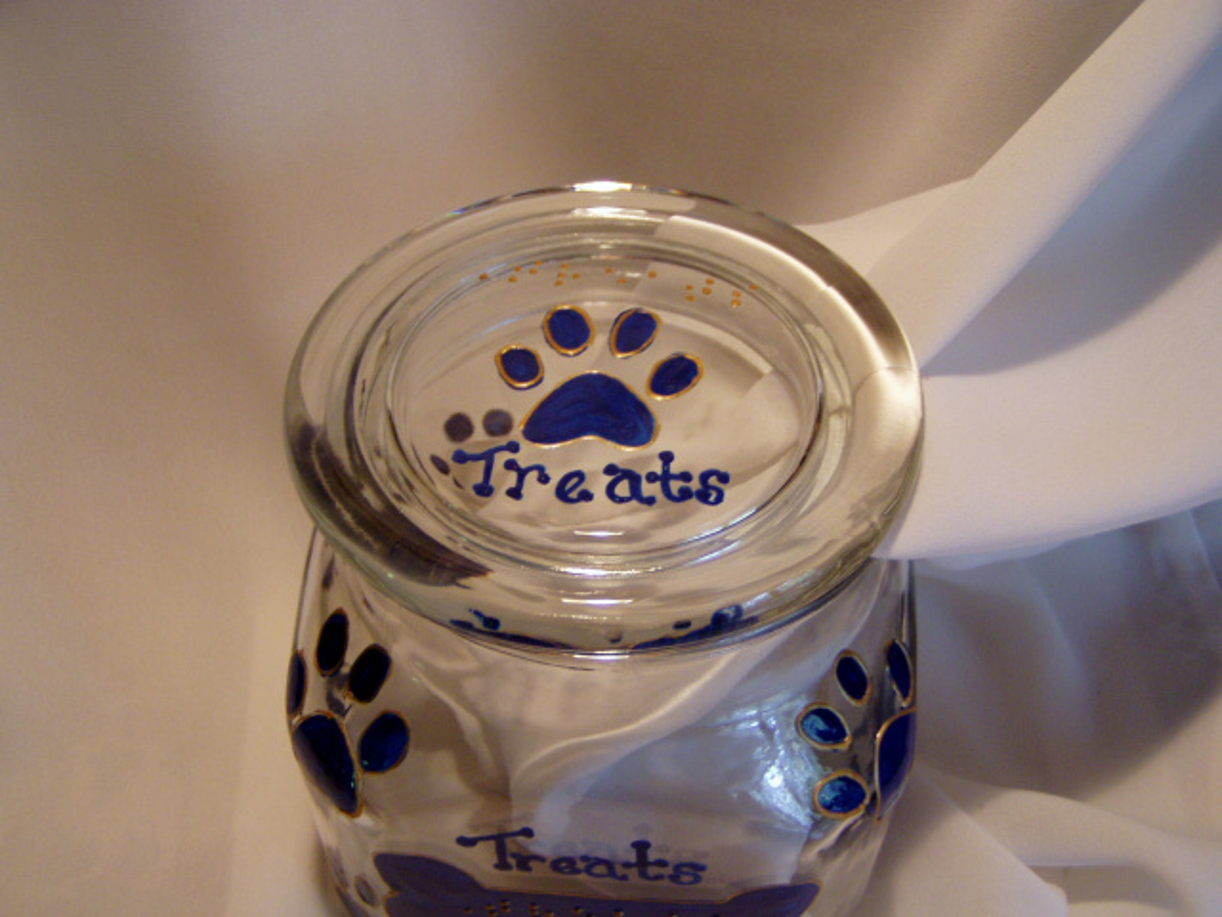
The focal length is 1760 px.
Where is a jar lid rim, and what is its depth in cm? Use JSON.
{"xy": [642, 572], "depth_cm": 29.8}
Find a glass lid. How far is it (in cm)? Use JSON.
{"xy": [602, 417], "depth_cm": 34.9}
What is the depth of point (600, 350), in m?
0.358
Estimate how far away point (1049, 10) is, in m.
0.388
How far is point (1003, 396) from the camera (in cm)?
34.4
